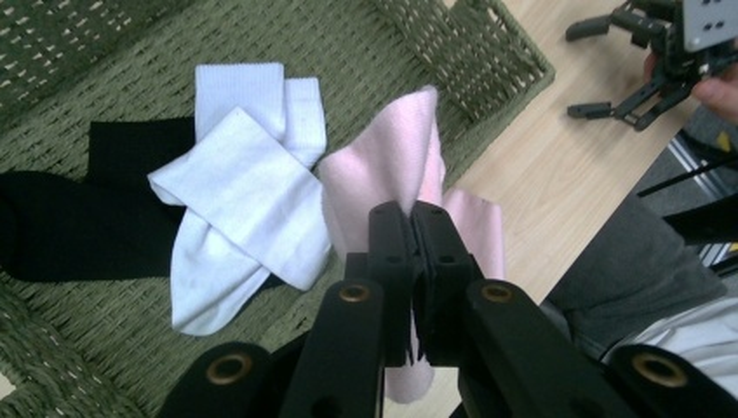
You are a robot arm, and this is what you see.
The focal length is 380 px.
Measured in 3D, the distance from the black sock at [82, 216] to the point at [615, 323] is 58.1 centimeters.
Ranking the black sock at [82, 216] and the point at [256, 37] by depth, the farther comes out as the point at [256, 37].
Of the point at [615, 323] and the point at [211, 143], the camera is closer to the point at [211, 143].
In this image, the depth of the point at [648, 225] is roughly 49.2 centimeters.
